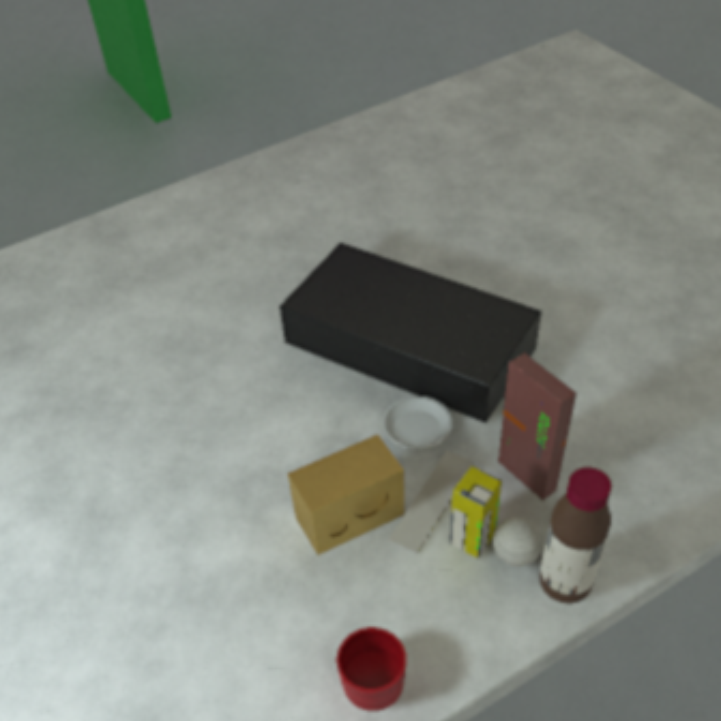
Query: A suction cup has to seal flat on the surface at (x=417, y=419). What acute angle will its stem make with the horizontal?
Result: Approximately 87 degrees
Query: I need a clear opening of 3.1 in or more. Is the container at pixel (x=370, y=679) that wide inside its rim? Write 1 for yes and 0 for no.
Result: 0
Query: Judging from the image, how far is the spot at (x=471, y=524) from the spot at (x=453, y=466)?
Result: Approximately 3.9 in
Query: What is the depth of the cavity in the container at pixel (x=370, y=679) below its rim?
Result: Approximately 1.3 in
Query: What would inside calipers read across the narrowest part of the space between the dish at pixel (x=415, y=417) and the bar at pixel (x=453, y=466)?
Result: Approximately 0.3 in
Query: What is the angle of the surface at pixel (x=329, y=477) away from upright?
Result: Approximately 90 degrees
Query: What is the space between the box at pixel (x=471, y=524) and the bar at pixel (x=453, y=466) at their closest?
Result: Approximately 0.8 in
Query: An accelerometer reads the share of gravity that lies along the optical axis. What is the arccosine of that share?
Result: Approximately 45 degrees
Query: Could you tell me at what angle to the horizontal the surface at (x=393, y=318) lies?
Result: Approximately 0 degrees
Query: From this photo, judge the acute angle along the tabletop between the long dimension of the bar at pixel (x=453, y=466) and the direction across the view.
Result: Approximately 60 degrees
